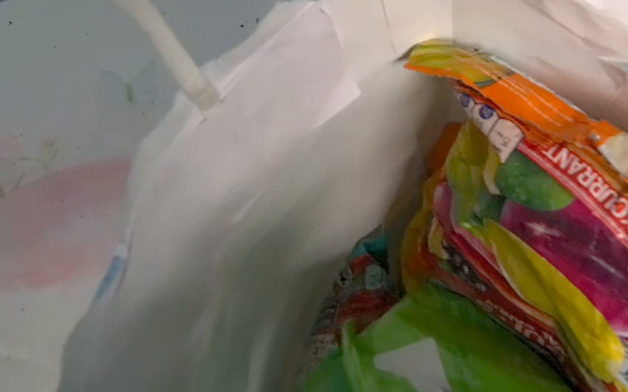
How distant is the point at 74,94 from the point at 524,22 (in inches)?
14.36

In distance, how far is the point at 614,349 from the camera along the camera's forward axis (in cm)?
11.9

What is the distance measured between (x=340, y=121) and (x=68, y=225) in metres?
0.292

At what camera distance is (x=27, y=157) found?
0.404 m

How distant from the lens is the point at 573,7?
11.1 centimetres

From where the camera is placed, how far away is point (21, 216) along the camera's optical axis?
0.394m

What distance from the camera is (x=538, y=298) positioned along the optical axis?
134mm

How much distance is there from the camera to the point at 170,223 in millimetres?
117

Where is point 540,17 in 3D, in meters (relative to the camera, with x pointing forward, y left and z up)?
(0.122, -0.061, 0.045)

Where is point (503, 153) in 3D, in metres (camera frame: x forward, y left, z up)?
(0.132, -0.053, 0.011)

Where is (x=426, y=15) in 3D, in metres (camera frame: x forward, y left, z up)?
(0.133, -0.032, 0.047)

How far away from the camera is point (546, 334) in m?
0.138

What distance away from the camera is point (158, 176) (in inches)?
4.26

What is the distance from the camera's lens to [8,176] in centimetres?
40.3
